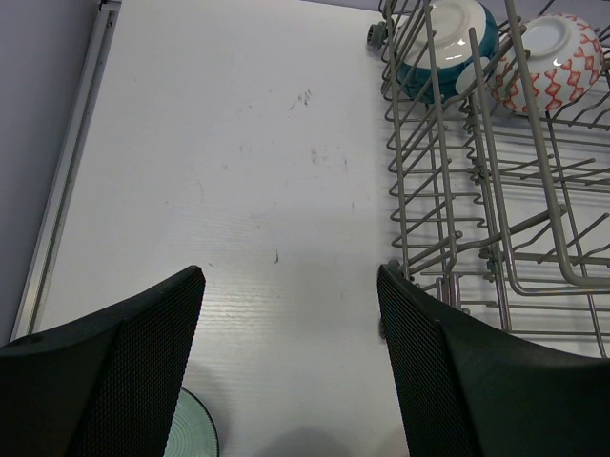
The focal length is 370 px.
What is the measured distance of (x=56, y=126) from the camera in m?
0.436

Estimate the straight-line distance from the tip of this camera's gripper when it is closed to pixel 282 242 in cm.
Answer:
26.1

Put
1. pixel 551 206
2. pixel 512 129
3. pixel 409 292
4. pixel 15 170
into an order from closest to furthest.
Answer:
pixel 409 292, pixel 551 206, pixel 15 170, pixel 512 129

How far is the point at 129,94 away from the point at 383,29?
12.97 inches

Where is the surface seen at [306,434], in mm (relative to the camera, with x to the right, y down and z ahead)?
(3, 193, 350)

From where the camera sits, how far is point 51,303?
0.359 m

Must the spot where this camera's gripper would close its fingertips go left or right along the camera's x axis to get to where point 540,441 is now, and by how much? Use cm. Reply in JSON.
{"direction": "right", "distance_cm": 4.0}

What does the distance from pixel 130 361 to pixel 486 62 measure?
1.394 ft

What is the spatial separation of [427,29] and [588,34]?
212 mm

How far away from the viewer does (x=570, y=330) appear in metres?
0.417

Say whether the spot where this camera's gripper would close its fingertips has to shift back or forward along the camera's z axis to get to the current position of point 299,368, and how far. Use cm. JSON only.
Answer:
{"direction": "forward", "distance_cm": 21.9}

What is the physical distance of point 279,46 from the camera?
0.500 m

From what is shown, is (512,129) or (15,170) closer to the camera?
(15,170)

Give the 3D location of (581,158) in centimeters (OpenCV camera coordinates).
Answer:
(37.3, -9.7, 49.4)

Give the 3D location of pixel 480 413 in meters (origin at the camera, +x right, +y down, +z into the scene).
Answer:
(0.031, 0.032, 0.064)

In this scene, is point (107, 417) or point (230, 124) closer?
point (107, 417)

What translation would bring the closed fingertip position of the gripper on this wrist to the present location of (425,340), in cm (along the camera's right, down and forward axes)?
(3.6, 1.0, -5.6)

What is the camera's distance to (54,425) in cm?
6.5

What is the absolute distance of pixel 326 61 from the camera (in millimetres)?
502

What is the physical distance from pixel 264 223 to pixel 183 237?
0.088m

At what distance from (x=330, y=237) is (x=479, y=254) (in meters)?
0.168

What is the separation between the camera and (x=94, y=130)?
0.425 m

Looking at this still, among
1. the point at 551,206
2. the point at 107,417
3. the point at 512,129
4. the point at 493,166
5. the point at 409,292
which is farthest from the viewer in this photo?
the point at 512,129

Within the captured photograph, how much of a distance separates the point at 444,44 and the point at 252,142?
233mm

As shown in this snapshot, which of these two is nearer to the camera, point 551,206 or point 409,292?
point 409,292

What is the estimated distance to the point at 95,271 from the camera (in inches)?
14.73

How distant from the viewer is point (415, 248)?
16.55 inches
